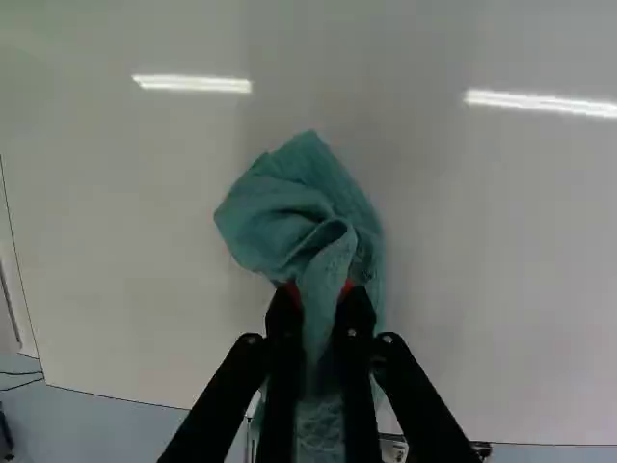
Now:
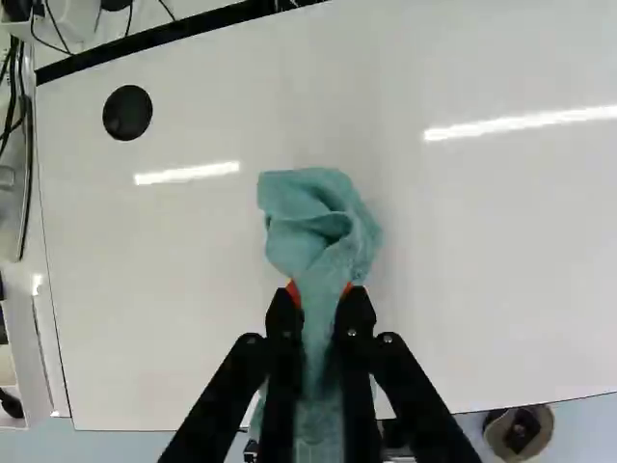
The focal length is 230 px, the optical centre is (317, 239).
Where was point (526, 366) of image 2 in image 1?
out of view
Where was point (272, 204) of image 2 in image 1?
moved
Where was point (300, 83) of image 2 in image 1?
out of view
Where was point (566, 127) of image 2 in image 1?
out of view
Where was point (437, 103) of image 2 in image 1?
out of view
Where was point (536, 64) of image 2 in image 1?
out of view
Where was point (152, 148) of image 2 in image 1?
out of view
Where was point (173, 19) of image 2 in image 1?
out of view
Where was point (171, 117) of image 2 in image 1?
out of view
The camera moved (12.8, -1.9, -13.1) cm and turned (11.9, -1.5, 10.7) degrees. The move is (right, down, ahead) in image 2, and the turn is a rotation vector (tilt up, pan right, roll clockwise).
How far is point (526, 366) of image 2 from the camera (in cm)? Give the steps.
In image 1: out of view, so can't triangulate
Estimated depth ≈ 29.4 cm
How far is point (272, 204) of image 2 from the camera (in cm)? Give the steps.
In image 1: it moved, so can't triangulate
Estimated depth ≈ 16.0 cm
